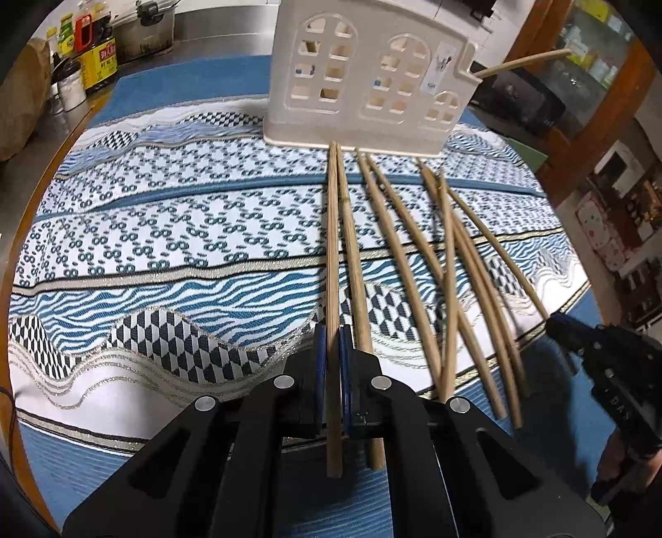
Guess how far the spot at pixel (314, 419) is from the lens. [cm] I'd say 6.8 cm.
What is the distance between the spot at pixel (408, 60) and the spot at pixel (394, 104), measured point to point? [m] Estimated: 0.044 m.
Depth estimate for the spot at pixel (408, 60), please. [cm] The depth is 14.3 cm.
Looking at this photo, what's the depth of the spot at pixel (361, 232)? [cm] I'd estimate 17.7 cm.
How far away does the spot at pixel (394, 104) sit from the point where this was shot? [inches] Roughly 7.2 in from the viewpoint.
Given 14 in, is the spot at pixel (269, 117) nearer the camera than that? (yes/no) Yes.
